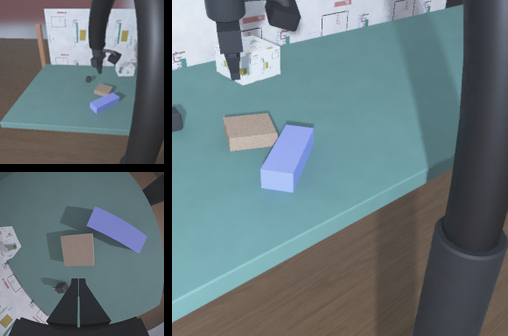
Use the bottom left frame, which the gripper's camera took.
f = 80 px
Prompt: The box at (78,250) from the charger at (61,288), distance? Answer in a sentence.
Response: It comes to 12.5 centimetres.

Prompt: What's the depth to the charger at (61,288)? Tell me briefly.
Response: Somewhere near 22.1 centimetres.

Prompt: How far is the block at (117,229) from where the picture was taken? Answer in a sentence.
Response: It's 15.5 centimetres away.

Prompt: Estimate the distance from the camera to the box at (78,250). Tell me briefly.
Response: Around 18.8 centimetres.

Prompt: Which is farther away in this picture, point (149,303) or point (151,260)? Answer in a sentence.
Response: The more distant is point (149,303).

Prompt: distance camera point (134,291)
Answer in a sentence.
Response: It's roughly 22.3 centimetres from the lens.

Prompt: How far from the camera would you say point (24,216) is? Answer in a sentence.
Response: It's 20.8 centimetres away.

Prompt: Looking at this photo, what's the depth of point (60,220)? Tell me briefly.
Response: Around 19.8 centimetres.

